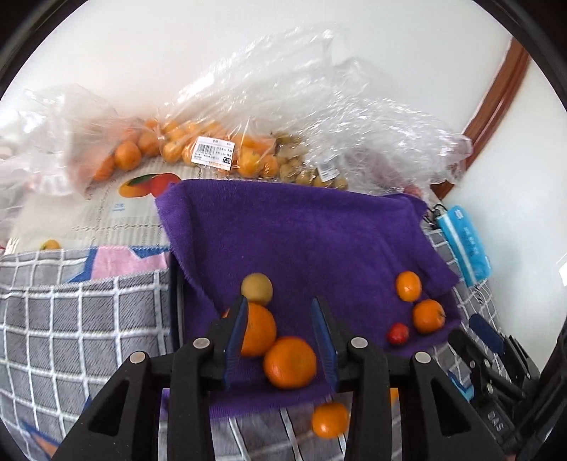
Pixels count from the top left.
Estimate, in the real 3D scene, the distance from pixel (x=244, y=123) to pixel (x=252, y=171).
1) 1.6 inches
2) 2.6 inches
2
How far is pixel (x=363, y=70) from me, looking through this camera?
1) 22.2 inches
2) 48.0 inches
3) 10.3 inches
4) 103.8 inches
3
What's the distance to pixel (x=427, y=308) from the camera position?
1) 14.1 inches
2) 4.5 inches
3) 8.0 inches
3
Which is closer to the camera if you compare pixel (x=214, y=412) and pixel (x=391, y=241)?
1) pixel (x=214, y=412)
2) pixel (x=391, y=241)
1
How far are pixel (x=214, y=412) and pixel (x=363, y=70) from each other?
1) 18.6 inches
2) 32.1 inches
1
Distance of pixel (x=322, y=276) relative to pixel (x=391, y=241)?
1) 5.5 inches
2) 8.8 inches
1
